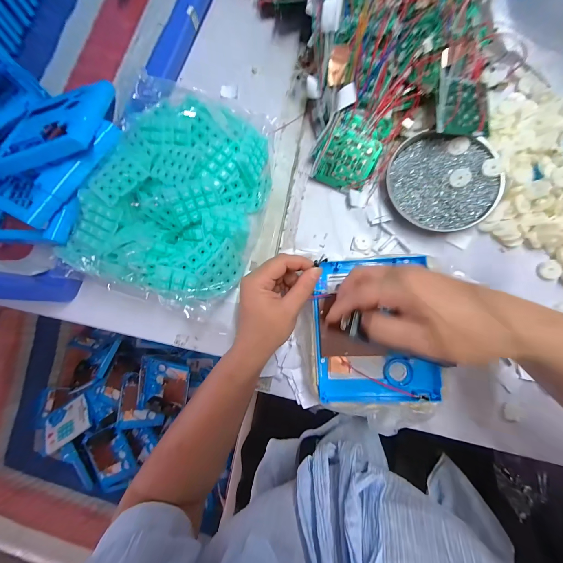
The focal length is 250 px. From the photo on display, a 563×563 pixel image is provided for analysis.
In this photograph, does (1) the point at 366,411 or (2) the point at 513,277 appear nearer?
(1) the point at 366,411

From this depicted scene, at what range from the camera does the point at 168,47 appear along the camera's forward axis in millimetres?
380

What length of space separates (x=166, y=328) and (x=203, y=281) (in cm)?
10.5

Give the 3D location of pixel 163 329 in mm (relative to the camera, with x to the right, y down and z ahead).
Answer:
(-161, 66, 345)

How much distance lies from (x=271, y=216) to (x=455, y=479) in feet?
1.379

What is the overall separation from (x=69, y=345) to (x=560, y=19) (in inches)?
56.80

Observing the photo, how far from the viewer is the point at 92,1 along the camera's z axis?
1.370 ft

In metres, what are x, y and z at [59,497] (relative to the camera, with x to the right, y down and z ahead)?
(-0.642, 0.624, 0.728)

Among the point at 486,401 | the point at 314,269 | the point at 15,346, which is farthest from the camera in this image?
the point at 15,346

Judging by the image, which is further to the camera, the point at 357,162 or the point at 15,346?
the point at 15,346

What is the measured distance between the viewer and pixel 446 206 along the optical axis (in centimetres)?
33.1

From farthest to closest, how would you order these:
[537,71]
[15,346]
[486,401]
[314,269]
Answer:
1. [15,346]
2. [537,71]
3. [486,401]
4. [314,269]

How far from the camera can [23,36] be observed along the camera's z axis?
0.423 meters

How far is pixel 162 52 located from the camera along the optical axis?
14.83 inches

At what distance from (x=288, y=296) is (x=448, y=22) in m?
0.381

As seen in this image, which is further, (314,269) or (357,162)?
(357,162)

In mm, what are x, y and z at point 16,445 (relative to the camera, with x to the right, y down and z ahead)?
(-899, 558, 853)

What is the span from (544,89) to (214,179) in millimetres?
447

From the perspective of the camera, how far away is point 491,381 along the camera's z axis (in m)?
0.306

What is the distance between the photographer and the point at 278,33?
0.392 metres

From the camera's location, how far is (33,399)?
2.814ft

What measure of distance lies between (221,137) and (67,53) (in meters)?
0.352

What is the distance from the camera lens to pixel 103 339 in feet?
3.231
